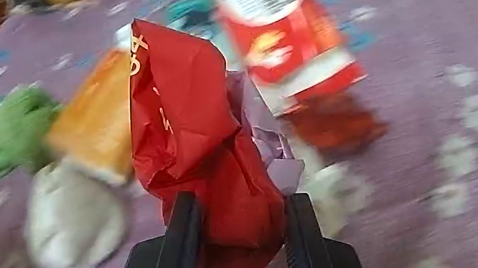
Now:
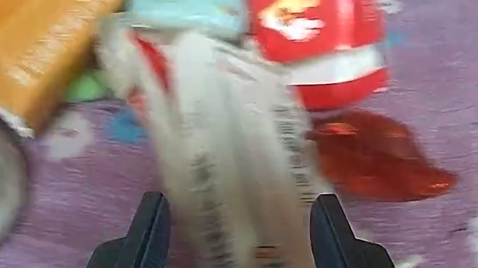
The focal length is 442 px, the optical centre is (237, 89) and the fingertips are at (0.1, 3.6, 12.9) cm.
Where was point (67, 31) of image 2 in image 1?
[127, 109]
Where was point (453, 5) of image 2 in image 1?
out of view
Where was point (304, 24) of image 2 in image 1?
[278, 53]
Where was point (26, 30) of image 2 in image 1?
[99, 116]
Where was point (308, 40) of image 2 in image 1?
[284, 62]
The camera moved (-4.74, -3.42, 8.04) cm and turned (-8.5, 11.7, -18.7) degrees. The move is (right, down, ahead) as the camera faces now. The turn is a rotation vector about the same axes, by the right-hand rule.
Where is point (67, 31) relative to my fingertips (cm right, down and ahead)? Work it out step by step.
Same point in image 1: (127, 109)
Lens distortion: too large to triangulate
Depth: about 18.3 cm
Right of the camera: about -7.5 cm
Down from the camera: about -2.6 cm
From the fingertips = (right, down, depth) - fingertips = (-7.5, -2.6, 18.3) - (0.1, 3.6, 12.9) = (-7.6, -6.2, 5.4) cm
Between the fingers? no
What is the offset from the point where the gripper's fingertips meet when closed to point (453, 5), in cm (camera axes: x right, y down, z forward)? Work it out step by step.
Same point in image 1: out of view, so can't triangulate
Depth: about 29.2 cm
Right of the camera: about 15.8 cm
Down from the camera: about -6.2 cm
From the fingertips = (right, down, depth) - fingertips = (15.8, -6.2, 29.2) - (0.1, 3.6, 12.9) = (15.7, -9.8, 16.3) cm
Between the fingers? no
